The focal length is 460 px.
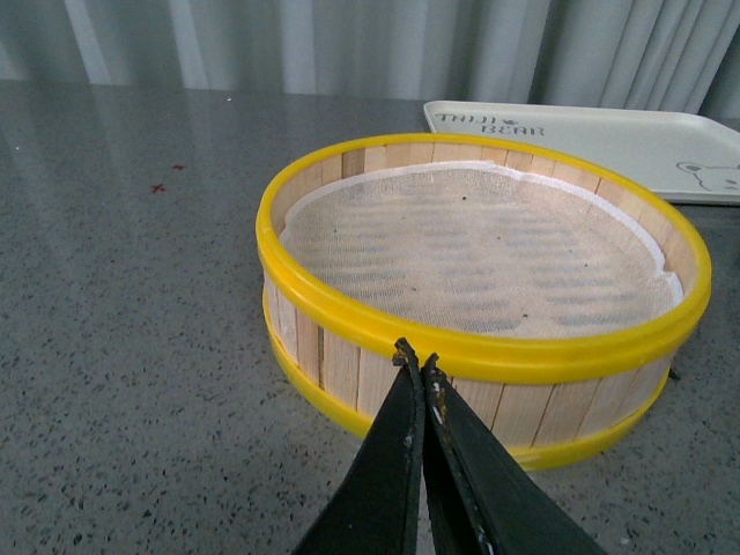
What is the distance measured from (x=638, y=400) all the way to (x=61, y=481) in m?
0.227

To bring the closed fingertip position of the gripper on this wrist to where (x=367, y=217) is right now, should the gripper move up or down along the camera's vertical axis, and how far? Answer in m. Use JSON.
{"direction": "up", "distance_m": 0.064}

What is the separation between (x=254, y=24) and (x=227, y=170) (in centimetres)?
33.9

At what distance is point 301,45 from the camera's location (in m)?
0.640

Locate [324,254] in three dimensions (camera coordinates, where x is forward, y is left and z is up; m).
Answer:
(0.258, 0.025, 0.016)

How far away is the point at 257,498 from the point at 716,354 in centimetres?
24.7

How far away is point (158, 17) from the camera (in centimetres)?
62.5

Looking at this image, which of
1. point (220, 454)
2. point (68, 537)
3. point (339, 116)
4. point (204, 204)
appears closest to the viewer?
point (68, 537)

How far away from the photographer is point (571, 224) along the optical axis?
0.979 feet

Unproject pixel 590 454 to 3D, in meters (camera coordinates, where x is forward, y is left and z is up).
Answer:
(0.190, -0.092, -0.071)

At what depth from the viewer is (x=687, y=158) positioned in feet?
1.716

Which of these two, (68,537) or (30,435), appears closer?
(68,537)

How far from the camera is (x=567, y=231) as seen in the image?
0.966 feet

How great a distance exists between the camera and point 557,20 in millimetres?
639

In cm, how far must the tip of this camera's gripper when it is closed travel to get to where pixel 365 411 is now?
8.9

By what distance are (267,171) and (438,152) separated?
6.79 inches

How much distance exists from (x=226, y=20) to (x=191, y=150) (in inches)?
11.13

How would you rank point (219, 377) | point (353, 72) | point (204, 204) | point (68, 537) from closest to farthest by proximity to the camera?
point (68, 537) → point (219, 377) → point (204, 204) → point (353, 72)

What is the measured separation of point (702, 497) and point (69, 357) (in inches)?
11.20

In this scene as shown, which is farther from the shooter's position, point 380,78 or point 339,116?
point 380,78

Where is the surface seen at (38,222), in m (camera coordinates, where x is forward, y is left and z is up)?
(0.330, 0.239, 0.045)

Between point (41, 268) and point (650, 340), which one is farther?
point (41, 268)

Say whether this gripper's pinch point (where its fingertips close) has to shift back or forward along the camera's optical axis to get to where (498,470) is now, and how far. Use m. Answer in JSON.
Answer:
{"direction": "back", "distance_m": 0.033}

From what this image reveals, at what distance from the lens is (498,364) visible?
150 mm

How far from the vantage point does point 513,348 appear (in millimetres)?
149

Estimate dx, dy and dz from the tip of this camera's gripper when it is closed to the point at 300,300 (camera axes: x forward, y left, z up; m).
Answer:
(0.075, 0.035, 0.015)

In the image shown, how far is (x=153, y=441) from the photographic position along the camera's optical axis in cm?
18.7
